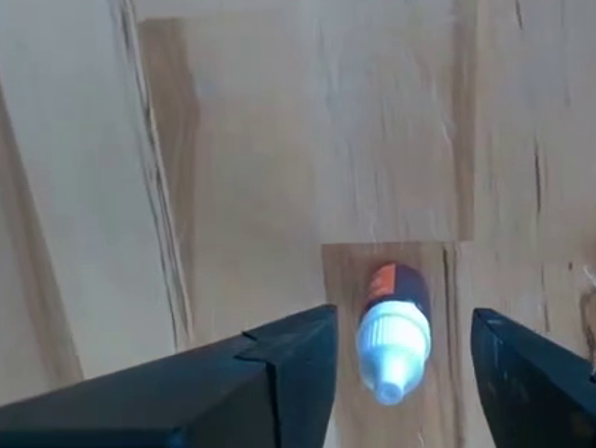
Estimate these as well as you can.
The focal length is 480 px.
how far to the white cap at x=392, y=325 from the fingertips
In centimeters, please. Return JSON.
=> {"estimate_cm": 0.5}
